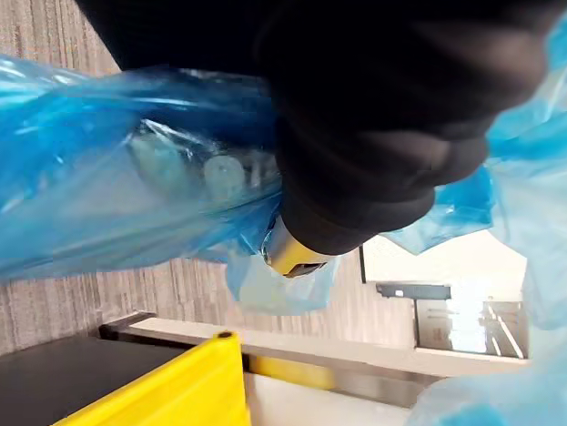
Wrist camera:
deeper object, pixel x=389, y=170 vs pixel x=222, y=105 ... pixel x=222, y=105
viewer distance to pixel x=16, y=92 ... 13.7 centimeters
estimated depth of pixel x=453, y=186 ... 11.8 centimeters
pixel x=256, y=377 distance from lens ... 42.6 centimeters
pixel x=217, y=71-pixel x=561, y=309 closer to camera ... pixel x=217, y=71
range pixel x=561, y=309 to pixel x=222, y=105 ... 21.2 centimeters
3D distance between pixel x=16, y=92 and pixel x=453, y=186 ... 20.8 centimeters
